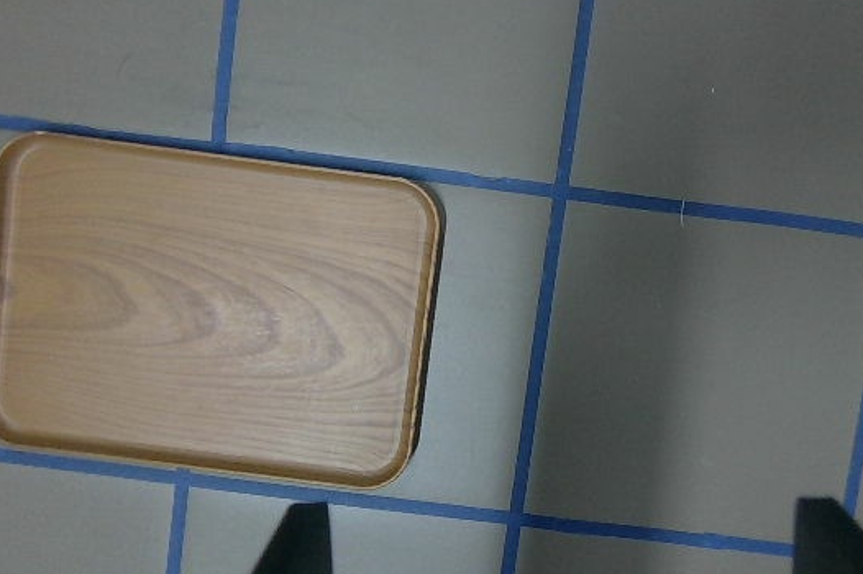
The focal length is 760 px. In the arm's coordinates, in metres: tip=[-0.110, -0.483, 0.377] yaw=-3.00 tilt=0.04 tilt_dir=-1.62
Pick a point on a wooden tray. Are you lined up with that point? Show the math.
Wooden tray: at (196, 309)
Going straight down, the gripper lands at: (511, 292)
Offset right in the picture: about -0.224 m
Offset up in the picture: about -0.011 m
Picture right, in the arm's axes = (cos(yaw), sin(yaw)) = (cos(-3.00), sin(-3.00)) = (-0.990, -0.141)
Picture up, in the arm's axes = (-sin(yaw), cos(yaw)) = (0.141, -0.990)
Move = offset right * picture right + offset up * picture up = -0.224 * (-0.990, -0.141) + (-0.011) * (0.141, -0.990) = (0.220, 0.042) m
New position = tip + move = (-0.110, -0.483) + (0.220, 0.042) = (0.110, -0.441) m
Distance to move = sqrt(0.220^2 + 0.042^2) = 0.224 m
Lined up (within 0.02 m)? 0.224 >= 0.02, so no
